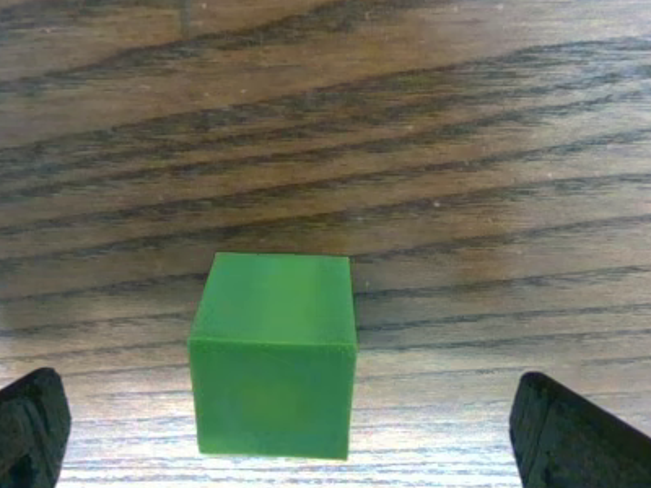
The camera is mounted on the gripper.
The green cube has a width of 0.025 m.
